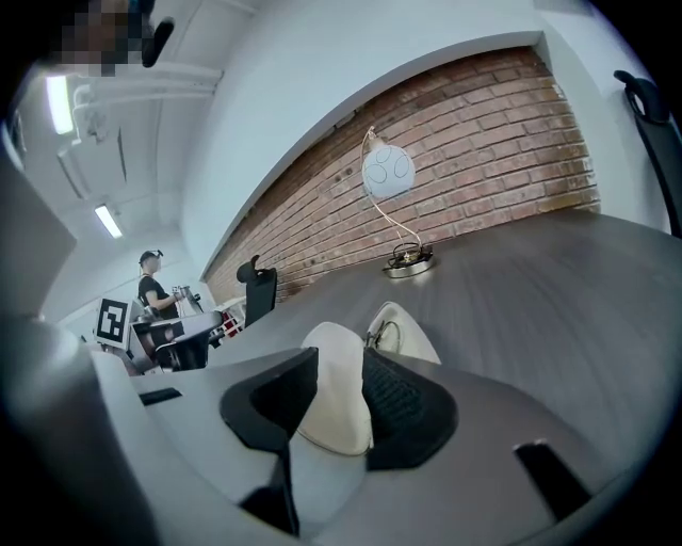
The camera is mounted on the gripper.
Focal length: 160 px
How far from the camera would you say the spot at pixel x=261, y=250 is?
135.1cm
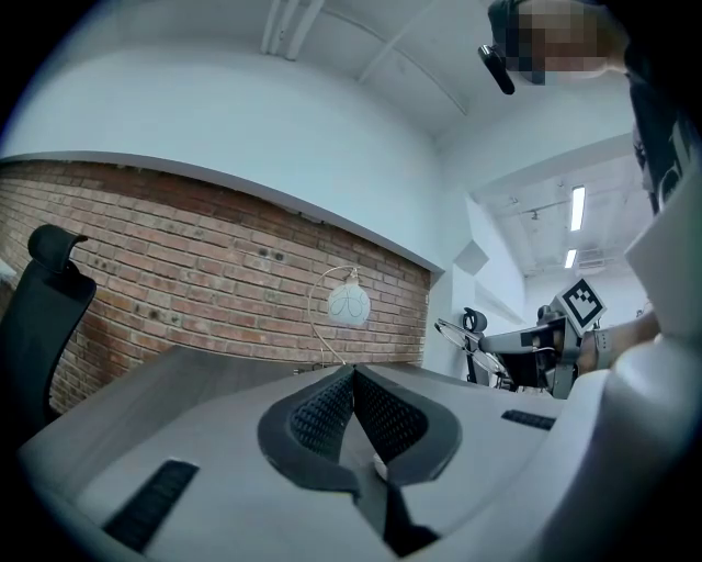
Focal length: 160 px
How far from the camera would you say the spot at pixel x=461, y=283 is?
110.3cm
